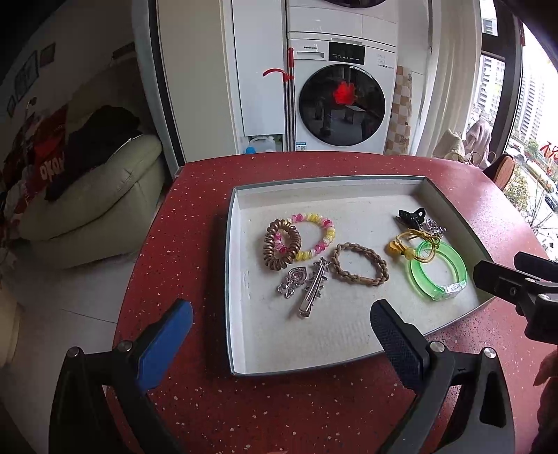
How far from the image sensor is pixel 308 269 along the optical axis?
0.21 m

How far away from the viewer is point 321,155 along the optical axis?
0.39 m

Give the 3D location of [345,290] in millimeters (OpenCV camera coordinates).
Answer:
(59, 48, 190)

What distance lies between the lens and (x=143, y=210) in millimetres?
723

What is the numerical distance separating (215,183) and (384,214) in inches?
10.31

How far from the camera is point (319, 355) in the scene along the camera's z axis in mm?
153

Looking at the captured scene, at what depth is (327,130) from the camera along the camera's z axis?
1079 millimetres

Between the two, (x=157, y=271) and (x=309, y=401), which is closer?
(x=309, y=401)

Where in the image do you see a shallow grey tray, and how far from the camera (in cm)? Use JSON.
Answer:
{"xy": [240, 190], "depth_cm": 25.7}

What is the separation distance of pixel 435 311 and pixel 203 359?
22.2 centimetres

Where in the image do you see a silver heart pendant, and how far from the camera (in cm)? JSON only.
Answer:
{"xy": [294, 281], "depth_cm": 19.9}

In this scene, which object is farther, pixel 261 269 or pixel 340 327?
pixel 261 269

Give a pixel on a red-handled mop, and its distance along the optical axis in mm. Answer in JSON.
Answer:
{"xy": [287, 97], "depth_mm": 787}

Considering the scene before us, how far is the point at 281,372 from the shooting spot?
0.12m

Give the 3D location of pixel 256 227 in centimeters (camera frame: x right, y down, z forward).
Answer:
(-2.9, -1.3, 25.3)

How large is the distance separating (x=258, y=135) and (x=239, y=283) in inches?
44.63

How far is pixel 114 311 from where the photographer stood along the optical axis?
0.72 m

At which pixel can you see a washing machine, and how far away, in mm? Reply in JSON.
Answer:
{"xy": [341, 87], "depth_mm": 888}

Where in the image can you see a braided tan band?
(359, 263)

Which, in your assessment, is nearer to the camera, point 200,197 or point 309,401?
point 309,401

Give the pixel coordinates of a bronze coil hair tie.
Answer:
[282,243]

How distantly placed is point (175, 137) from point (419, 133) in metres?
1.46

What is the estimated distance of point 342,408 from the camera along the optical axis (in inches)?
4.83
